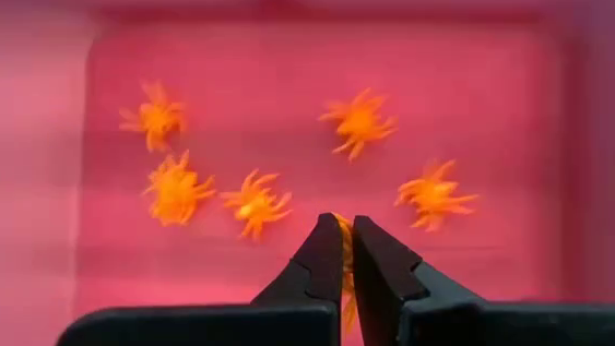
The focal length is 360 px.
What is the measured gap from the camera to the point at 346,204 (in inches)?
6.74

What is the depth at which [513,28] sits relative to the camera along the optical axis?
0.160 m

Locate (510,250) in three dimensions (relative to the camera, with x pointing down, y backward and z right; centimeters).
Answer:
(3.6, -16.3, 9.6)

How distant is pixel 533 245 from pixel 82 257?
0.730ft

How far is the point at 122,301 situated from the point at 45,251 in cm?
4.9

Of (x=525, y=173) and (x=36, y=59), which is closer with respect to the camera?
(x=525, y=173)

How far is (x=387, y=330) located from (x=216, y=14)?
0.514 ft

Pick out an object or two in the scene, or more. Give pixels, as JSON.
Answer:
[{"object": "orange spider", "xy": [347, 260]}]

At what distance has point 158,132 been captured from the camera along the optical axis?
0.590ft

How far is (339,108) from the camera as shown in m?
0.173

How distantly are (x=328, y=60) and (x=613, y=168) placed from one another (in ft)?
0.429

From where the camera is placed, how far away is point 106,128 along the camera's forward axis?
0.606ft

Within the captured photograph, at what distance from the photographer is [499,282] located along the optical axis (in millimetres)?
163

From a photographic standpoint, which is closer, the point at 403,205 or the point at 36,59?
the point at 403,205

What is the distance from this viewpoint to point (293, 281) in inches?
2.57

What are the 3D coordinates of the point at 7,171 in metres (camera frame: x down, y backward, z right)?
(-0.001, -0.190, -0.158)

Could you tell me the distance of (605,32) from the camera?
0.137 m
